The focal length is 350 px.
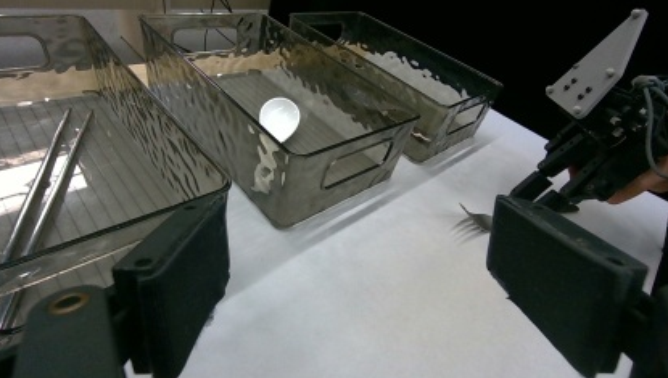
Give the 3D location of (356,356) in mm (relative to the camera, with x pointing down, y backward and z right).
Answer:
(106, -220, 14)

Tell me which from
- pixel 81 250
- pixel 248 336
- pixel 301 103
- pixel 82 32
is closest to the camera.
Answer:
pixel 81 250

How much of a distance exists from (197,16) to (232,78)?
3.27 inches

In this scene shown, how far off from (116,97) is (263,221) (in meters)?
0.179

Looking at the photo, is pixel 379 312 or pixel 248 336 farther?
pixel 379 312

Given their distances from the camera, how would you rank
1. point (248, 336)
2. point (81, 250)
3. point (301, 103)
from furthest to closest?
point (301, 103)
point (248, 336)
point (81, 250)

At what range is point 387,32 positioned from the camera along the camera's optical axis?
54.4cm

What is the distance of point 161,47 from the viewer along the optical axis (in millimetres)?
325

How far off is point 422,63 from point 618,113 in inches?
11.05

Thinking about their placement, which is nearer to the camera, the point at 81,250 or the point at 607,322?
the point at 607,322

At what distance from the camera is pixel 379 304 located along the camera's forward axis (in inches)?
9.93

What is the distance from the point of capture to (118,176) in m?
0.280

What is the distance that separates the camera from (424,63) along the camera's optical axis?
516 millimetres

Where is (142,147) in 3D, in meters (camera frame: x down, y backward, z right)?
(-0.037, -0.303, -0.168)

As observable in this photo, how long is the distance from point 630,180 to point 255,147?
12.06 inches

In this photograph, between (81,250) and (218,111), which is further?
(218,111)

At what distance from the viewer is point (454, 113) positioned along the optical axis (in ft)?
1.226

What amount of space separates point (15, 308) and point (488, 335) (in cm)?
30.0

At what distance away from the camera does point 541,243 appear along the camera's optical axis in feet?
0.249

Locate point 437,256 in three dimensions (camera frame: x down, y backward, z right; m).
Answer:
(0.058, -0.301, 0.089)

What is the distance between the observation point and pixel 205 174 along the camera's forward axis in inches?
8.76

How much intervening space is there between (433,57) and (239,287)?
1.398 feet

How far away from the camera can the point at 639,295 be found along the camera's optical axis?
61 millimetres
